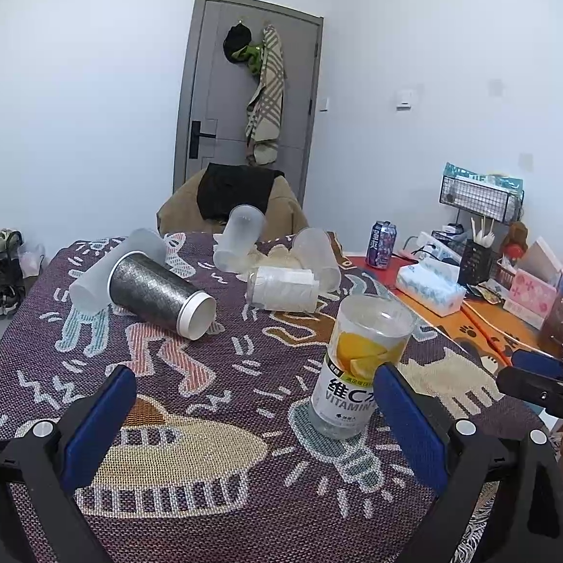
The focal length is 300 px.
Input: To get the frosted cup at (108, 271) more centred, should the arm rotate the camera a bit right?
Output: No.
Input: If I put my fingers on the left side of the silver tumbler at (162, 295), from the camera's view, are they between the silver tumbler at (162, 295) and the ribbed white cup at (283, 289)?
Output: No.
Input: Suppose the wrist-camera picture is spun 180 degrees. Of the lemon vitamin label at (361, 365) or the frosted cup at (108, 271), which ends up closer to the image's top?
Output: The lemon vitamin label.
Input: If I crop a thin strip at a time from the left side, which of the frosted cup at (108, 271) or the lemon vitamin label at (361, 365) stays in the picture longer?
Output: The lemon vitamin label.
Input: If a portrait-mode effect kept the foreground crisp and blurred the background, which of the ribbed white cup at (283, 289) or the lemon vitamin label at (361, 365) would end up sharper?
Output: The lemon vitamin label.
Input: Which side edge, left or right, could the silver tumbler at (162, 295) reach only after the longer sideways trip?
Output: Right.
